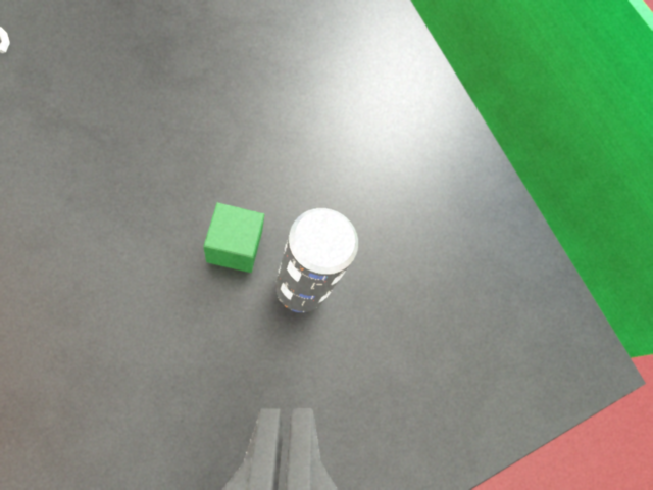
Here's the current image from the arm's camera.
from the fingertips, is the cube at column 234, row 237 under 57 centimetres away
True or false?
true

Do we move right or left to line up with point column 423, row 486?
right

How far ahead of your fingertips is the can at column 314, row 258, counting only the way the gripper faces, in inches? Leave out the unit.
7.7

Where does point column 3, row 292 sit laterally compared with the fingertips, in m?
0.275 to the left

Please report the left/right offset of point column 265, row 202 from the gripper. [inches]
1.9 to the left

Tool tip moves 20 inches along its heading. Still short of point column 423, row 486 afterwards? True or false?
false

